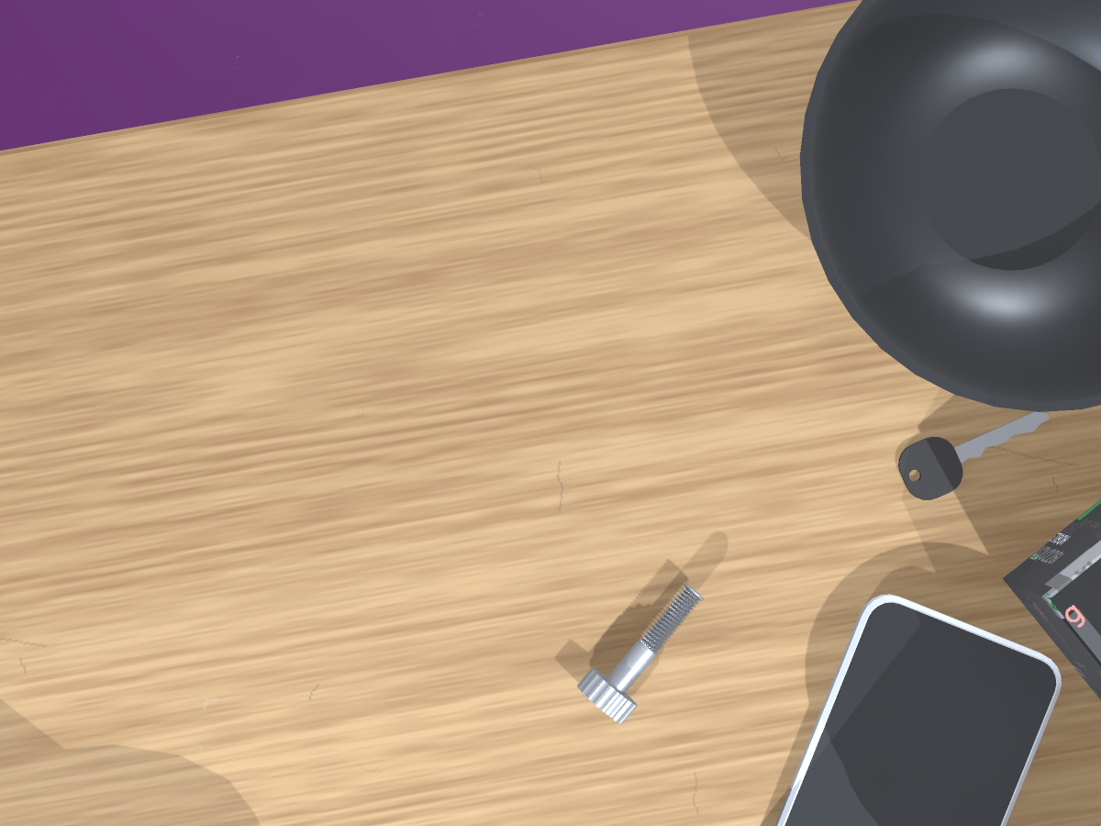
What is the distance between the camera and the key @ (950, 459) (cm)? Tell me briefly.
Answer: 79.4 cm or so.
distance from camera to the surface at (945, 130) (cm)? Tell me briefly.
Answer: Looks like 79.1 cm.
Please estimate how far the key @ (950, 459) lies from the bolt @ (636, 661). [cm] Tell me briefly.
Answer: They're about 12.2 cm apart.
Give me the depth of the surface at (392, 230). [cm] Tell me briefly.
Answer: Somewhere near 79.5 cm.
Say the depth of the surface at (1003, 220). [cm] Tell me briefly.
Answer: That's 79.1 cm.
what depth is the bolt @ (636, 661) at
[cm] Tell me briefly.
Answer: Around 78.4 cm.
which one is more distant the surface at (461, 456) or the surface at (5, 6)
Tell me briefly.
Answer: My answer is the surface at (5, 6).
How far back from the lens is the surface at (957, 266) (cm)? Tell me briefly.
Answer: Its depth is about 79.1 cm.
